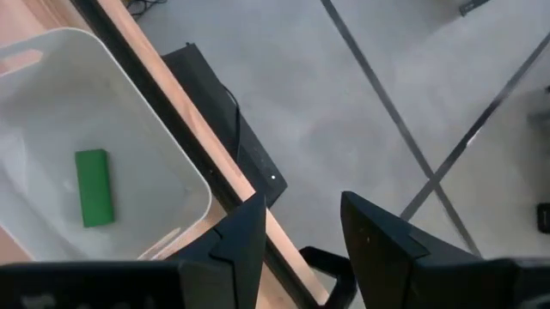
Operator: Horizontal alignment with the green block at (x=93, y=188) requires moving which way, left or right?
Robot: left
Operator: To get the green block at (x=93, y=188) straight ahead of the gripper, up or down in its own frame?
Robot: down
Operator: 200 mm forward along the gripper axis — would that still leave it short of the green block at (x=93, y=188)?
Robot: no
